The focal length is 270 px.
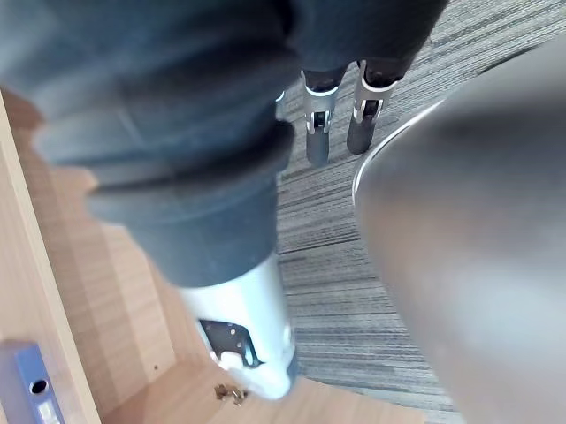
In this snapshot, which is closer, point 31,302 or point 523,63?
point 523,63

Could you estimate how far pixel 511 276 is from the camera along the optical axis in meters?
0.112

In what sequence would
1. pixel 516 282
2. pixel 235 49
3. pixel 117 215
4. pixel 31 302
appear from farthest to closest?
1. pixel 31 302
2. pixel 516 282
3. pixel 117 215
4. pixel 235 49

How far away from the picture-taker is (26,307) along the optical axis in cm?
45.4

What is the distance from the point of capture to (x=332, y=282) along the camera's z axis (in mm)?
676

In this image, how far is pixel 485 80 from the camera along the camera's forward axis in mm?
116

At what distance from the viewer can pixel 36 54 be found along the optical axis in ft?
0.138

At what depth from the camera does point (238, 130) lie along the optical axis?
2.42 inches

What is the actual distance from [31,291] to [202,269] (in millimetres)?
508

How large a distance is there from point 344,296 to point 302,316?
0.146 meters

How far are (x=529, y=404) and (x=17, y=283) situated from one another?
65.1cm

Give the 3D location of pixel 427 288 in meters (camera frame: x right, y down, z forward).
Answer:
(0.081, 0.035, 0.141)

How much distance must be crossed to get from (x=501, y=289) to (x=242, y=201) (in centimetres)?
12.1

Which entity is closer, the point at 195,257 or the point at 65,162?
the point at 65,162

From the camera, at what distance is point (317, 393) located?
0.626m

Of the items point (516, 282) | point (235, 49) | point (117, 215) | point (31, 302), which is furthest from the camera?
point (31, 302)

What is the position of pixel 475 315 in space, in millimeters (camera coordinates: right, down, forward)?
(92, 43, 122)

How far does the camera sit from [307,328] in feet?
2.436

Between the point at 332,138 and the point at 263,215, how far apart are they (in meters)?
0.565

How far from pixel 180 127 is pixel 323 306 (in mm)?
709

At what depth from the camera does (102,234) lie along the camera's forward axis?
2.596ft

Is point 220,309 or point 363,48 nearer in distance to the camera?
point 363,48

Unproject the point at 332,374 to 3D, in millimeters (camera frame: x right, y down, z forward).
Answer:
(147, 392, 690)
